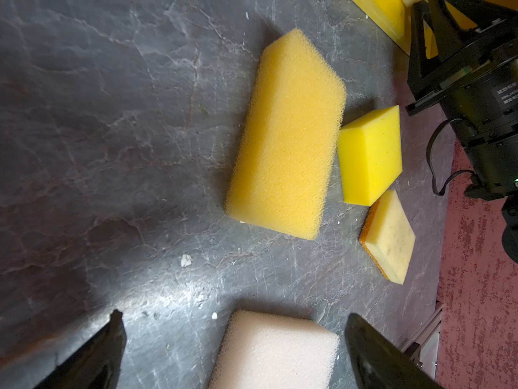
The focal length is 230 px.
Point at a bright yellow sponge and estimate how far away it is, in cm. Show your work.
Pixel: (294, 116)
Endpoints: (269, 228), (313, 46)
Span in pixels = √((313 − 269)² + (228 − 46)²) = 187 px
Actual span ≈ 11.2 cm
Depth = focal length × actual span ÷ span in pixels = 230 × 11.2 ÷ 187 = 13.8 cm
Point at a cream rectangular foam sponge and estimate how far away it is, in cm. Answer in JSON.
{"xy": [276, 357], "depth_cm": 15.0}
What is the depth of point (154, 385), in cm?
12.7
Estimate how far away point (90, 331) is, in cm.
10.5
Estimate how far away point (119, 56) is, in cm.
10.3
